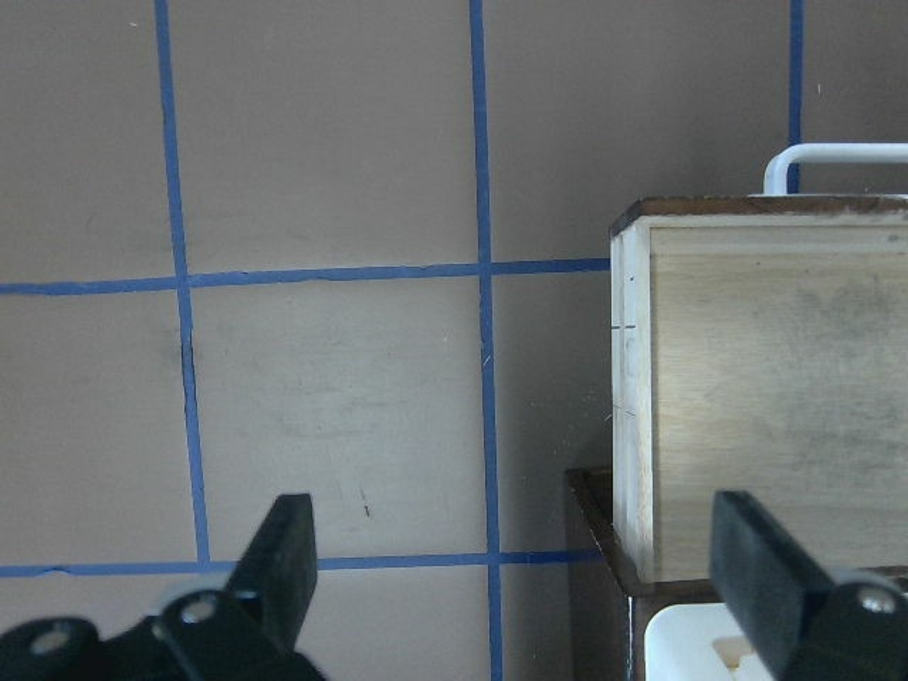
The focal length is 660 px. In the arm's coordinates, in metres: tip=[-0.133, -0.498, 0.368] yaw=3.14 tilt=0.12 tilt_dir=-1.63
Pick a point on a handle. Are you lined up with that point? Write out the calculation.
Handle: pixel (820, 152)
Spot straight below the gripper: (487, 346)
Gap right in the image ≈ 0.185 m
Gap up in the image ≈ 0.121 m
Image right, in the arm's axes = (cos(yaw), sin(yaw)) = (cos(3.14), sin(3.14)) = (-1.000, 0.002)
Image up, in the arm's axes = (-sin(yaw), cos(yaw)) = (-0.002, -1.000)
Move = gap right × image right + gap up × image up = 0.185 × (-1.000, 0.002) + 0.121 × (-0.002, -1.000) = (-0.185, -0.121) m
Target = tip + move = (-0.133, -0.498) + (-0.185, -0.121) = (-0.318, -0.619) m
Length of the move = √((-0.185)² + (-0.121)²) = 0.221 m
Lined up (within 0.02 m)? 0.221 ≥ 0.02, so no
